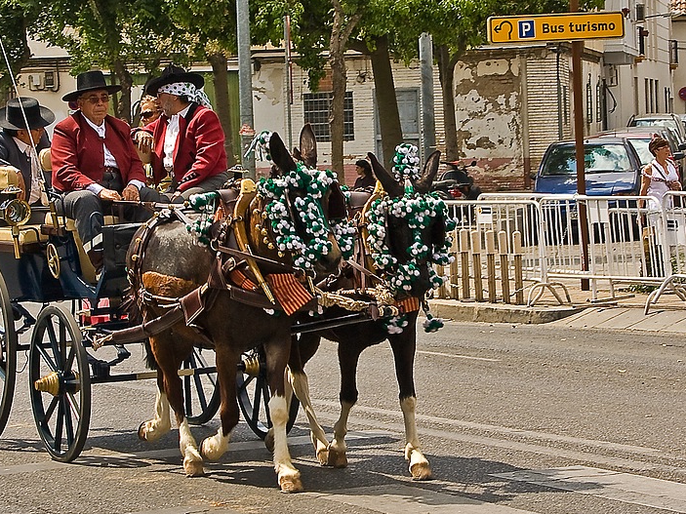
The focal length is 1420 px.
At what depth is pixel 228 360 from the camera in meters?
7.60

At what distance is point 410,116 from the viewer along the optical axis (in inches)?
1700

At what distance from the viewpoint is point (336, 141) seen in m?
28.2

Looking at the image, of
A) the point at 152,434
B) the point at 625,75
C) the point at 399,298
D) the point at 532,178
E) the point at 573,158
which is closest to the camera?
the point at 399,298

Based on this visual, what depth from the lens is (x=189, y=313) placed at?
776cm

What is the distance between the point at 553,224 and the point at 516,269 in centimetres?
72

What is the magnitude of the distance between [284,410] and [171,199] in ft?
6.86

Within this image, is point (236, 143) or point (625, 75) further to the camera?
point (625, 75)

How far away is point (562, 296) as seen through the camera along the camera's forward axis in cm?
1674

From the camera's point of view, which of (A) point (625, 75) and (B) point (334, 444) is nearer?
(B) point (334, 444)

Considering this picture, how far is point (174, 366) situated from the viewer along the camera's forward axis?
8.45 metres

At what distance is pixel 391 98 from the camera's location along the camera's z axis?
32.4m

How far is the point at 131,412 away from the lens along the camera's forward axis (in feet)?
34.3

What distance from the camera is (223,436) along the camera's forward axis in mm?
7920

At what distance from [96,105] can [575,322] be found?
7.29 meters

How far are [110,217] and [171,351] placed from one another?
3.68ft

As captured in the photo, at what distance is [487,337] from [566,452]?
598 cm

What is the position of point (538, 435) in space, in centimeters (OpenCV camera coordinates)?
(124, 113, 899)

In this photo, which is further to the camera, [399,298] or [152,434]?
[152,434]

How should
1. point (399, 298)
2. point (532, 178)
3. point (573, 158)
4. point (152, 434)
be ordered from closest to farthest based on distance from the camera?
1. point (399, 298)
2. point (152, 434)
3. point (573, 158)
4. point (532, 178)

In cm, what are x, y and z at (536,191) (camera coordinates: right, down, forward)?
(350, -118, 2570)

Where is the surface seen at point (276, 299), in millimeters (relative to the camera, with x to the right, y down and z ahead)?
(-344, 223, 7382)

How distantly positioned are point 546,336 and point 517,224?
98.7 inches
